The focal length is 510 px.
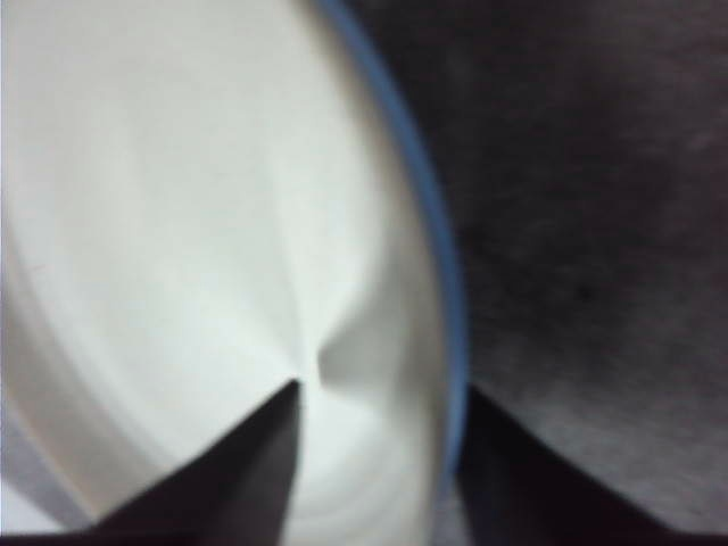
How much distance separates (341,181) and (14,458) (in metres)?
0.312

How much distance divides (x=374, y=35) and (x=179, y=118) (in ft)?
0.185

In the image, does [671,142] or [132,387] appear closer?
[671,142]

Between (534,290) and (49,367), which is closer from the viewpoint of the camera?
(534,290)

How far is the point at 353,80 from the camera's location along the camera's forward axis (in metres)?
0.109

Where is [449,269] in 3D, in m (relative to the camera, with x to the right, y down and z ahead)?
(0.018, -0.001, 0.119)

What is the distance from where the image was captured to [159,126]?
0.136 metres

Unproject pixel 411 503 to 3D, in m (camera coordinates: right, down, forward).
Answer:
(0.010, 0.062, 0.137)

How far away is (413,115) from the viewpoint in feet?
0.363

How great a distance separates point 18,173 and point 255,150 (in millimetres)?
103

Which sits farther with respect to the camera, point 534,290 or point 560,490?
point 534,290

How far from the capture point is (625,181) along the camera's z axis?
3.76 inches

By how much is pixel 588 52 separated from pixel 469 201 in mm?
36

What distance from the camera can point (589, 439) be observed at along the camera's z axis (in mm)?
119

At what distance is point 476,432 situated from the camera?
0.312ft

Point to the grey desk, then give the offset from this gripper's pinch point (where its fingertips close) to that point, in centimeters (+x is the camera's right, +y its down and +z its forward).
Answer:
(592, 228), offset (4.2, -3.8, -2.2)

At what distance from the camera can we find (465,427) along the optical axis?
102 millimetres

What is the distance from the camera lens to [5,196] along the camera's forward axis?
0.181 meters
